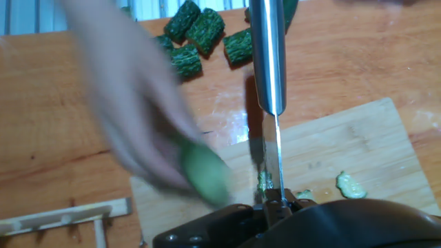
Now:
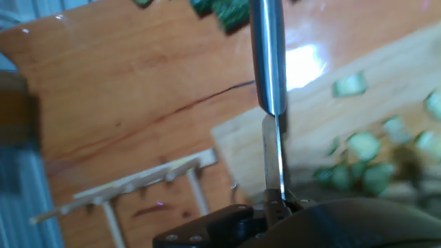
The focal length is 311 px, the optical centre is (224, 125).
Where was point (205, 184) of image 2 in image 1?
[111, 237]
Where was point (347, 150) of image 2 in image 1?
hidden
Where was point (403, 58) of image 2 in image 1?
[319, 137]
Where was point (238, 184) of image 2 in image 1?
[144, 242]
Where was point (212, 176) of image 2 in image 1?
[121, 229]
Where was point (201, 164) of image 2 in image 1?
[112, 214]
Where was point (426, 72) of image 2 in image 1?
[338, 154]
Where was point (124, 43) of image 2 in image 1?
[61, 76]
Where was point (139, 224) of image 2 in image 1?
out of view
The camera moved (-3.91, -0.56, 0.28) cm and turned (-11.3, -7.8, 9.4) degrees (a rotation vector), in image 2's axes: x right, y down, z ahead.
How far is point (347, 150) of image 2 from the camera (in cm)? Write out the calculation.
Same point in image 1: hidden, so can't triangulate
Depth by eye: about 35.5 cm
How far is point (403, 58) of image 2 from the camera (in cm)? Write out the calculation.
Same point in image 1: (319, 137)
Lens distortion: small
Without the rotation = (319, 137) rotated by (11.3, 7.8, -9.4) degrees = (365, 54)
Parallax in x = 365 - 403 = -38 px
Pixels from centre = 365 - 224 = 141 px
Depth = (focal length * move right - pixels from centre * move ahead) / parallax = (311 * (-3.91) - 141 * 0.28) / (-38) = (-1216.01 - 39.48) / (-38) = -1255.49 / (-38) = 33.0 cm
